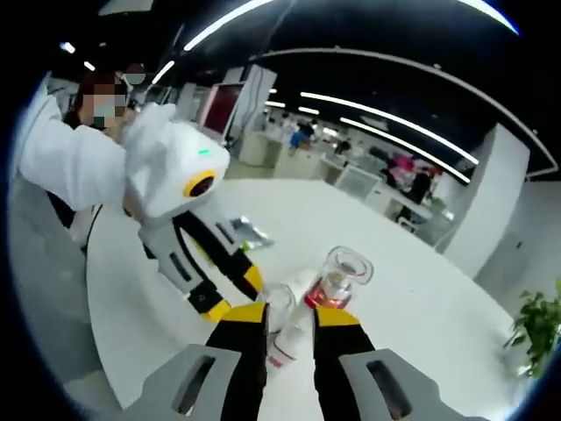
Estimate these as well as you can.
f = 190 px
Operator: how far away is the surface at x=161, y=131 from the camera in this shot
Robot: I'd estimate 0.086 meters.
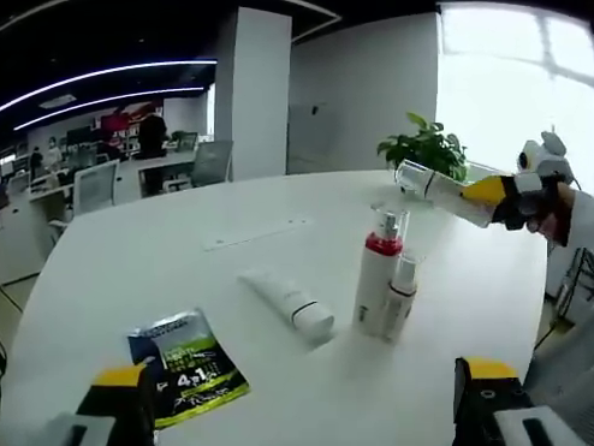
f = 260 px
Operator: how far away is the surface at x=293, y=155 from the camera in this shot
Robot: I'd estimate 3.861 meters.
